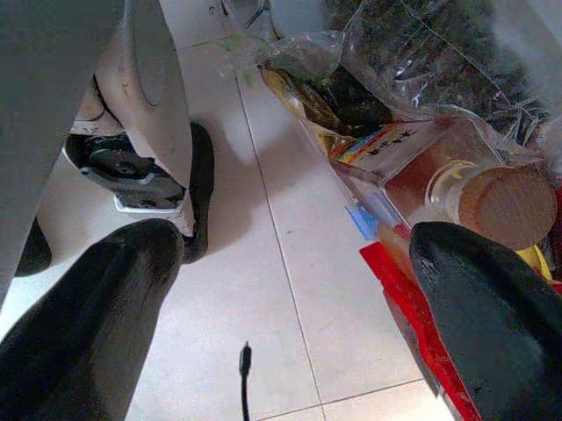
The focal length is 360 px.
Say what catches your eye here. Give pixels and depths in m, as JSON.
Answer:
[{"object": "tiled floor", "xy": [262, 298], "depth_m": 0.588}]

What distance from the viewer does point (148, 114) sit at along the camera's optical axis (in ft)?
0.66

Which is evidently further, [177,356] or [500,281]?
[177,356]

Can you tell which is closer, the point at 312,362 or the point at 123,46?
the point at 123,46

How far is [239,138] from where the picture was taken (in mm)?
553

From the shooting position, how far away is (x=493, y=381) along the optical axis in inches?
2.76

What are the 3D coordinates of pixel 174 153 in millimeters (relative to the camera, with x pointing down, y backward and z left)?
(-38, -256, 77)

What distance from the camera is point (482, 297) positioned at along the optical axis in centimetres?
7.0

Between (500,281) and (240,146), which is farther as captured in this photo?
(240,146)

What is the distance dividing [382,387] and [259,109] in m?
0.52

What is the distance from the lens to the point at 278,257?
57.9cm

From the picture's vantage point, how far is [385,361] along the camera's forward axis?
61.4 cm

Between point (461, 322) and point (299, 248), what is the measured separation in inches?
19.77

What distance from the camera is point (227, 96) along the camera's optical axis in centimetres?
54.1

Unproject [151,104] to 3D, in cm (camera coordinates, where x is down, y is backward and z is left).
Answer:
(-5.8, -20.2, 7.4)

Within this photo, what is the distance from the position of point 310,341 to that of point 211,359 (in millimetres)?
170

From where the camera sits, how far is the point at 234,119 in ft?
1.80

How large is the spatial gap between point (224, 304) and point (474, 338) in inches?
21.49
